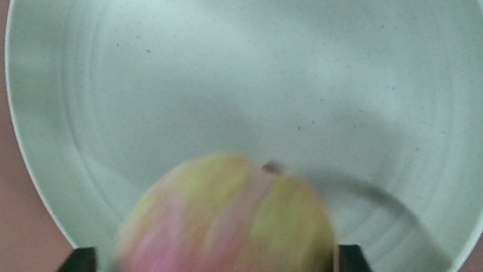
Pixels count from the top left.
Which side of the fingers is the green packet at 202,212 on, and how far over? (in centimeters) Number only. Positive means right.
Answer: no green packet in this image
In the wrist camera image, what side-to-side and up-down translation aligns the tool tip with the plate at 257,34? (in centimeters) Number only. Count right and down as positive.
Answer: [+1.5, -8.2]
